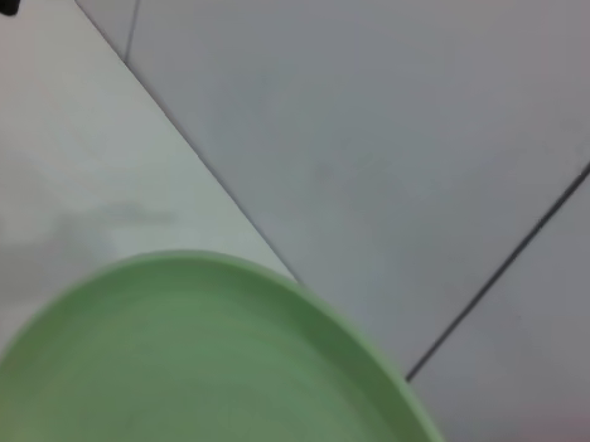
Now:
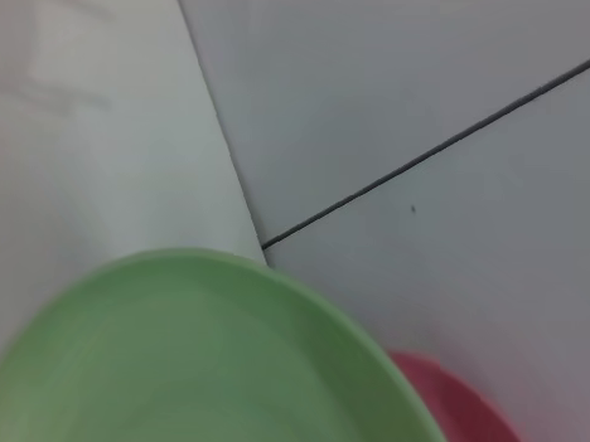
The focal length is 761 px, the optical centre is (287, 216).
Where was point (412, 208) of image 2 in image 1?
[516, 317]
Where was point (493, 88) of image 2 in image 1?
[541, 182]
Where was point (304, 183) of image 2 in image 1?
[405, 325]
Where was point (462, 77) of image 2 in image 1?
[507, 181]
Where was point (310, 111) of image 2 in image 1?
[384, 257]
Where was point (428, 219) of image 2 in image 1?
[535, 323]
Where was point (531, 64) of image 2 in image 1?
[566, 149]
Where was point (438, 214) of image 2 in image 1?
[542, 315]
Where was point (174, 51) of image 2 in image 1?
[245, 246]
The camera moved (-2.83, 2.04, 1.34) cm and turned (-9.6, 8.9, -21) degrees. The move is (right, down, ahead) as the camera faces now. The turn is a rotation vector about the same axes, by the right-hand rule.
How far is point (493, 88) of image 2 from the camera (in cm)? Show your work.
Match in image 1: (541, 182)
Lens distortion: small
With the camera's turn undone = (541, 182) rotated by (9.6, -8.9, 21) degrees = (438, 129)
Shift in x = 438 − 493 = -55 px
Pixels from centre = 438 − 287 = 151 px
Depth = (focal length × move right − pixels from centre × move ahead) / shift = (761 × (-2.83) − 151 × 1.34) / (-55) = (-2153.63 − 202.34) / (-55) = -2355.97 / (-55) = 42.8 cm
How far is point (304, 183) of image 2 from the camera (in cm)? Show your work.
Match in image 1: (405, 325)
Lens distortion: small
With the camera's turn undone = (405, 325) rotated by (9.6, -8.9, 21) degrees = (265, 212)
Shift in x = 265 − 304 = -39 px
Pixels from centre = 265 − 287 = -22 px
Depth = (focal length × move right − pixels from centre × move ahead) / shift = (761 × (-2.83) − (-22) × 1.34) / (-39) = (-2153.63 − (-29.48)) / (-39) = -2124.15 / (-39) = 54.5 cm
